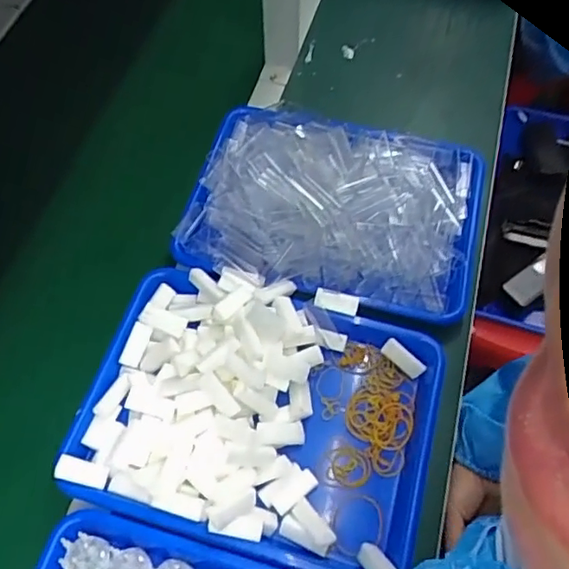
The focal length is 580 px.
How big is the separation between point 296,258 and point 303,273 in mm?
18

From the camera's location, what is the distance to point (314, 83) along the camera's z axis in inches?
32.03

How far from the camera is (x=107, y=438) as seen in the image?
1.833ft

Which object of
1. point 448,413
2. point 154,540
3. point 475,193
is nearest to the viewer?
point 154,540

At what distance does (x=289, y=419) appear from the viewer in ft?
1.847

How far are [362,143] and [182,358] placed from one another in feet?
1.054

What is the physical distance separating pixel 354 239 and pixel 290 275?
80 mm

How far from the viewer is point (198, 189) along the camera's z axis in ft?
2.233

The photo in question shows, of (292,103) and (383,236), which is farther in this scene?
(292,103)

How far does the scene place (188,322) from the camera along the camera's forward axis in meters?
0.599

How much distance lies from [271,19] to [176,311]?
1.672 ft

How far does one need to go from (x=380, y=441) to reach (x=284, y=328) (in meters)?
0.144

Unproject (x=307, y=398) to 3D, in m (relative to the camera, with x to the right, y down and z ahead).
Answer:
(0.022, 0.111, 0.565)

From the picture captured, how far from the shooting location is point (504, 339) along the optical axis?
3.247ft

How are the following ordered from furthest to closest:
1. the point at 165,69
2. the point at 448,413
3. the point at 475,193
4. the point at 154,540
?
1. the point at 165,69
2. the point at 475,193
3. the point at 448,413
4. the point at 154,540

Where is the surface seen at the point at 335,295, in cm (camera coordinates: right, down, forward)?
(5.3, 1.1, 60.7)

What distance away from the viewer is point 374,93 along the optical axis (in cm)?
79.7

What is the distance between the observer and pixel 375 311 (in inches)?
23.75

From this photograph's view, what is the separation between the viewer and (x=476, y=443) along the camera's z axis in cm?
57.2

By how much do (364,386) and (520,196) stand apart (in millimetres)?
660

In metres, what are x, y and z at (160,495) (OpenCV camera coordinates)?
(-0.110, 0.187, 0.515)

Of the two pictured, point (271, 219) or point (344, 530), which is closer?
point (344, 530)

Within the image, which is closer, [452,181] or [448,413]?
[448,413]
